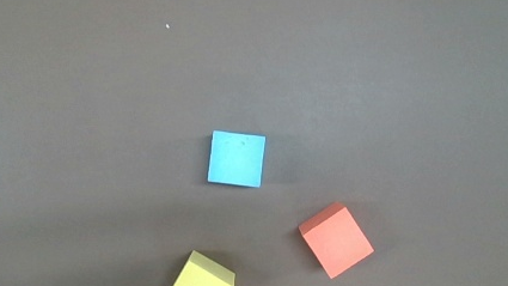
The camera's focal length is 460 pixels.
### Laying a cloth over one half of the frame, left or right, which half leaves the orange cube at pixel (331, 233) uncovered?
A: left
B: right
A

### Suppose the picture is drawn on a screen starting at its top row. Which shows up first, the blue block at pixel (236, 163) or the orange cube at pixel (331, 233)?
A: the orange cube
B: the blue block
B

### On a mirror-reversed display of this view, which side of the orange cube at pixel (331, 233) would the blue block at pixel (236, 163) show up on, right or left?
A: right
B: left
A

